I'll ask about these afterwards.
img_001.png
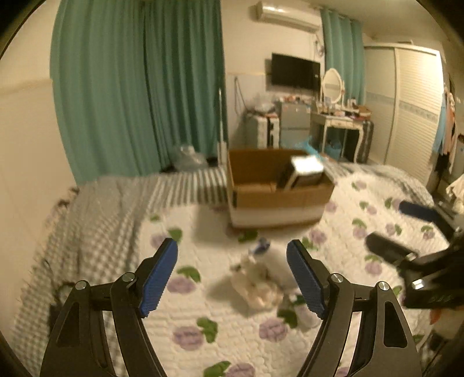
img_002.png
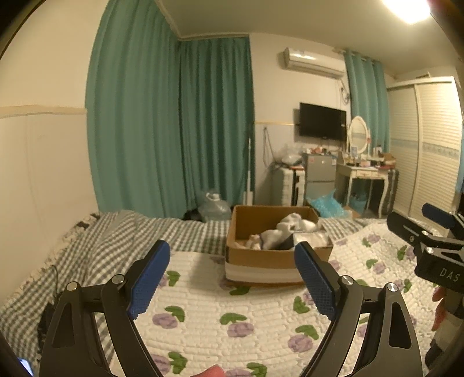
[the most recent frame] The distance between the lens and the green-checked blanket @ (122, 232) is 48.6 cm.
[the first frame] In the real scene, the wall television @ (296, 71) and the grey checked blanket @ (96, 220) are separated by 240.1 cm, point to point.
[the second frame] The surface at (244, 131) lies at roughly 213.2 cm from the camera.
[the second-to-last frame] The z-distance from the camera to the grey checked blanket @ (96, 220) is 33.8 cm.
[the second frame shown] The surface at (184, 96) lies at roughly 191.4 cm from the camera.
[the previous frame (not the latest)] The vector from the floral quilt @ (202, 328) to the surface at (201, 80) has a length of 222.4 cm.
